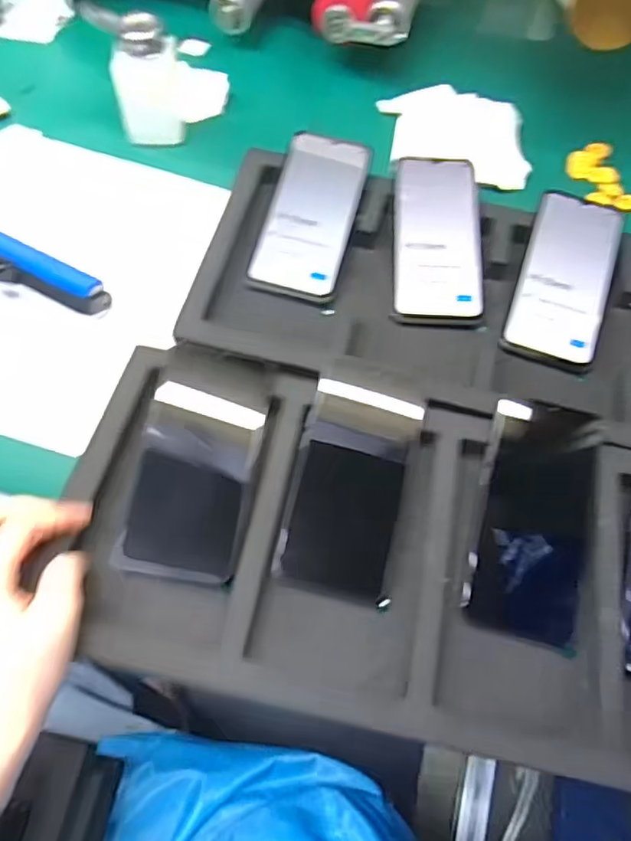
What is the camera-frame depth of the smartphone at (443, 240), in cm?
52.6
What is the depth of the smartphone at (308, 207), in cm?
52.8
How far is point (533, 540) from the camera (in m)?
0.408
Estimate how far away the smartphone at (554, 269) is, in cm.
51.5
